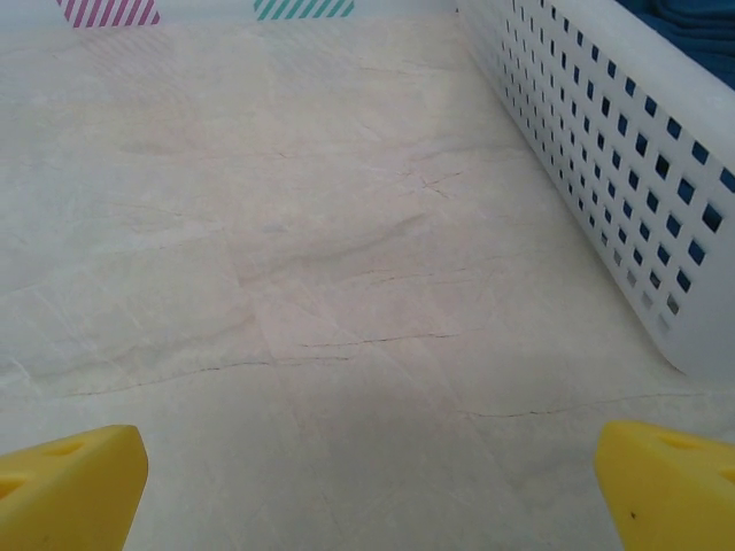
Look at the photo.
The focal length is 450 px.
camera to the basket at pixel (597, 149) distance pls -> 0.16 m, roughly.
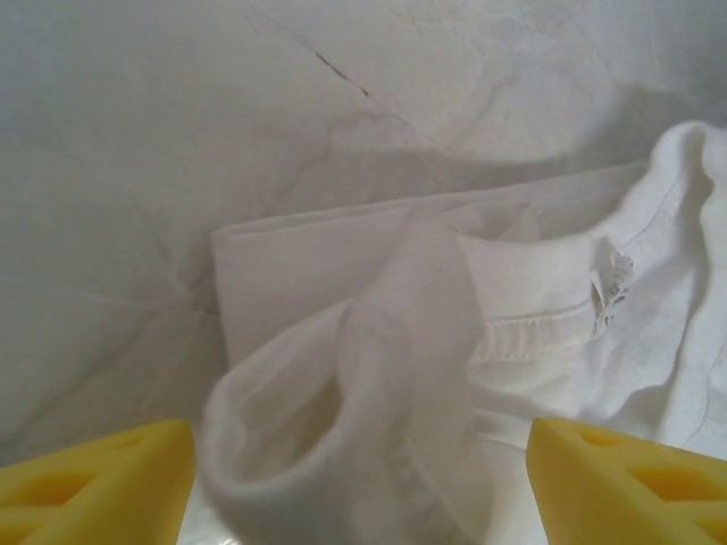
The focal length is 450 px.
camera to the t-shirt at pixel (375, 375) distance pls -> 0.09 m, roughly.
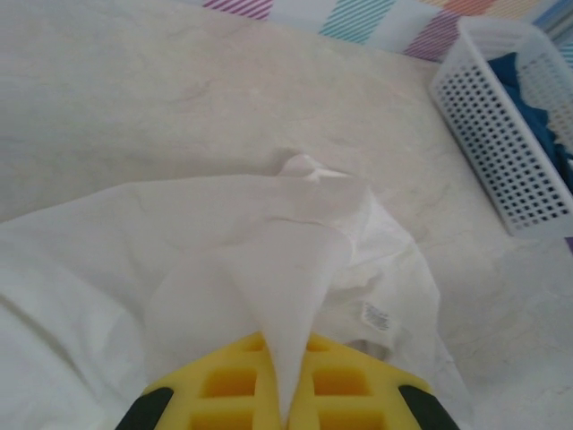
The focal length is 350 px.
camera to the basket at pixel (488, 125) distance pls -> 0.48 m, roughly.
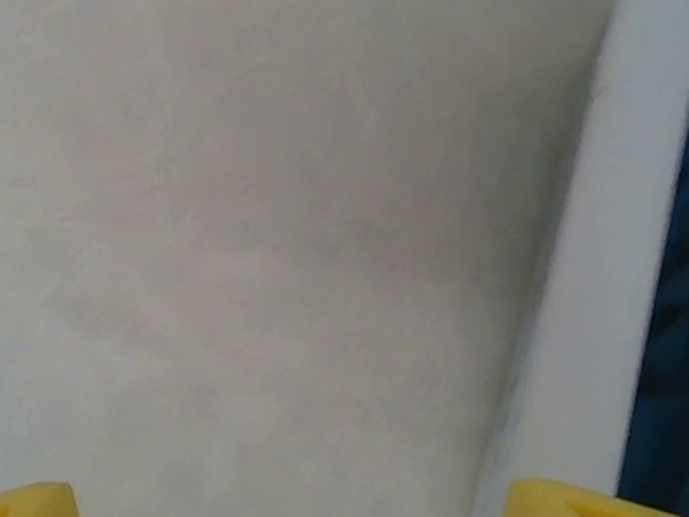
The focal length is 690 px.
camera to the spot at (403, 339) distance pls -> 0.21 m, roughly.
